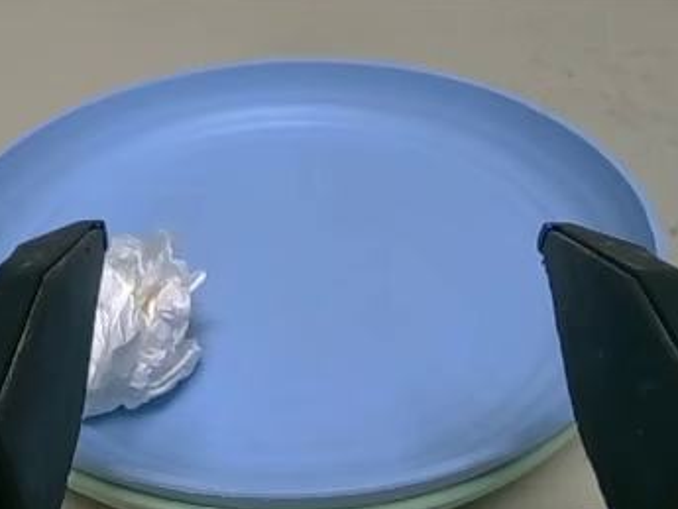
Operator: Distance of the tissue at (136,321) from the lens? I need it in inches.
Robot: 6.6 inches
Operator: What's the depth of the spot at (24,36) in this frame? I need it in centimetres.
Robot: 37.7 centimetres
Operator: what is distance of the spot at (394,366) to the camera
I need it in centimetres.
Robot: 19.4 centimetres
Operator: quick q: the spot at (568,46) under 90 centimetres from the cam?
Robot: yes
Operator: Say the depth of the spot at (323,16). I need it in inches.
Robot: 16.1 inches
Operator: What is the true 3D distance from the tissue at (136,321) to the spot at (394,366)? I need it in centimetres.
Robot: 6.5 centimetres
